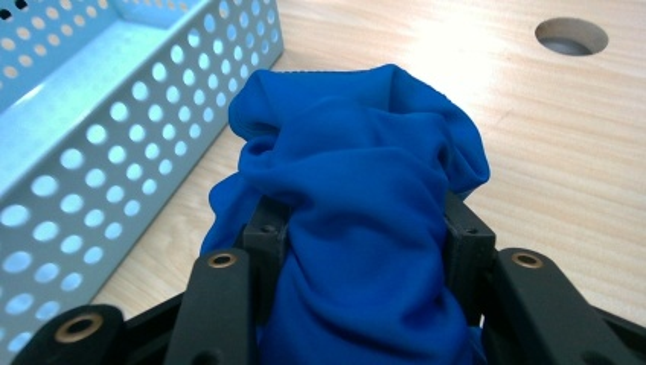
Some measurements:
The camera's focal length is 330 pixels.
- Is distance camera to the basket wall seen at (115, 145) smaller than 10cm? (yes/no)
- no
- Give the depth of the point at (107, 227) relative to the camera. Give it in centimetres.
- 17.3cm
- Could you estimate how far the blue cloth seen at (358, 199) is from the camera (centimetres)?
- 7.0cm
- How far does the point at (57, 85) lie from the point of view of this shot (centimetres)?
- 28.6cm
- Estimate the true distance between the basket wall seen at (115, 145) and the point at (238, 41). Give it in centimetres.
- 10.6cm
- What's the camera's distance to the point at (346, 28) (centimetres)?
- 28.9cm
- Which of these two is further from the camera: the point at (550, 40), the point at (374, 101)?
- the point at (550, 40)
